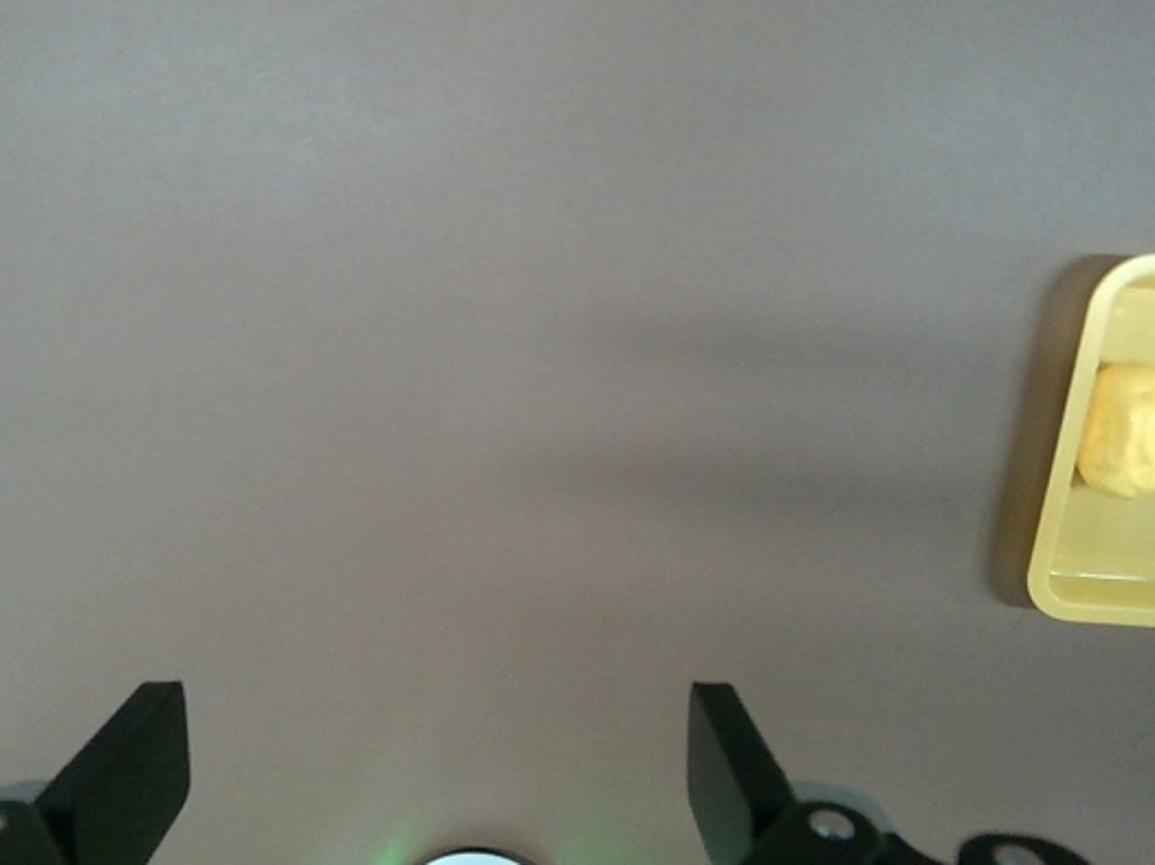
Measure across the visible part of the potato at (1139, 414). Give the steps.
True span ≈ 9.1 cm
Endpoints: (1122, 495), (1151, 366)
Apparent span = √((1151 − 1122)² + (495 − 366)²) = 132 px
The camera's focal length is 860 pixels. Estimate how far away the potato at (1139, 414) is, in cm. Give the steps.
Distance from the camera = focal length × true span ÷ apparent span = 860 × 9.1 ÷ 132 = 59.3 cm
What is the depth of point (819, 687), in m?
0.666
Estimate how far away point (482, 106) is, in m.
0.579
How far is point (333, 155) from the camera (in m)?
0.593
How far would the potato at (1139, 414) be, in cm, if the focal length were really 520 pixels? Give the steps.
Distance from the camera = focal length × true span ÷ apparent span = 520 × 9.1 ÷ 132 = 35.8 cm
